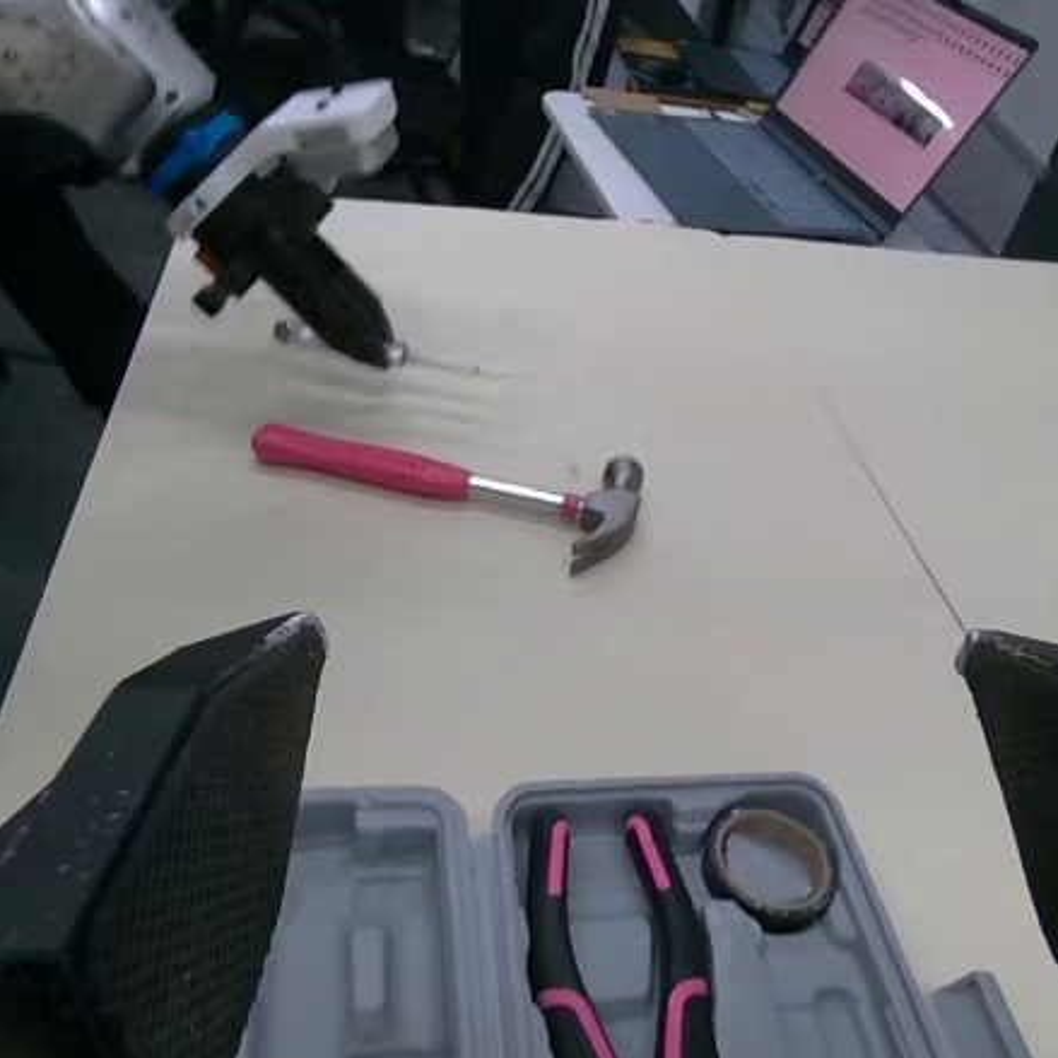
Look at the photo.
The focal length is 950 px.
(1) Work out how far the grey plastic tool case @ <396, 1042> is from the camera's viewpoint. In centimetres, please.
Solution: 25.6 cm
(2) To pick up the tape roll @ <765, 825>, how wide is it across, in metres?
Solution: 0.043 m
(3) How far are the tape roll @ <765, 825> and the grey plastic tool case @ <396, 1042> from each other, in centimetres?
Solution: 13.5 cm
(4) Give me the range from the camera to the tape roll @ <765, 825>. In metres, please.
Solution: 0.316 m
